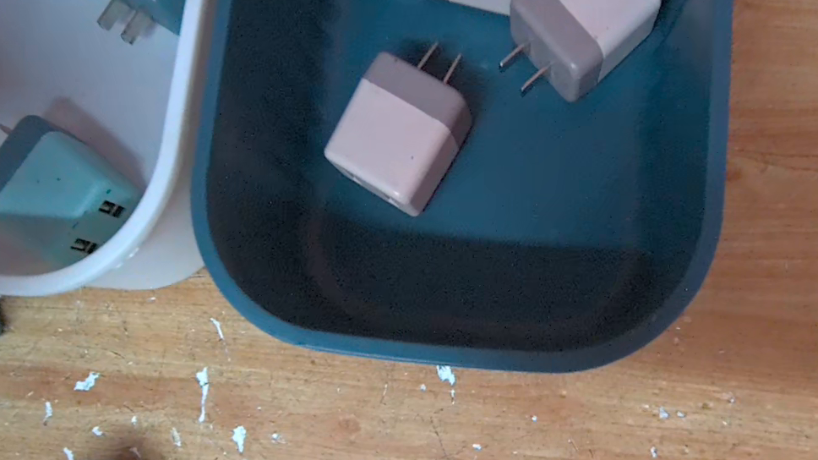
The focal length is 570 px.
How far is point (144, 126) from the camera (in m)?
0.255
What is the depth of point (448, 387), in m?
0.233
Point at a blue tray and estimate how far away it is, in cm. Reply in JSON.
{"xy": [491, 272], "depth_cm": 23.4}
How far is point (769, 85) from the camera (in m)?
0.239
